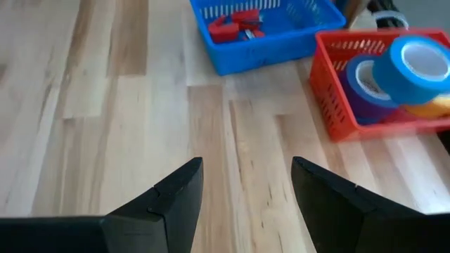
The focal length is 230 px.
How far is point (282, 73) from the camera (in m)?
0.276
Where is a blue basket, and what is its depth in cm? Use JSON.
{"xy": [294, 17], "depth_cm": 30.8}
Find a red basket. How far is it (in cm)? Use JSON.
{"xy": [341, 44], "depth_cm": 24.4}
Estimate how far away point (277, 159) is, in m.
0.226
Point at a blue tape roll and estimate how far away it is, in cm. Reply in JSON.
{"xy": [424, 67], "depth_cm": 21.3}
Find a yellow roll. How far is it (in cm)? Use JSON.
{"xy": [434, 109], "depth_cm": 21.4}
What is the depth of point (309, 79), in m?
0.275
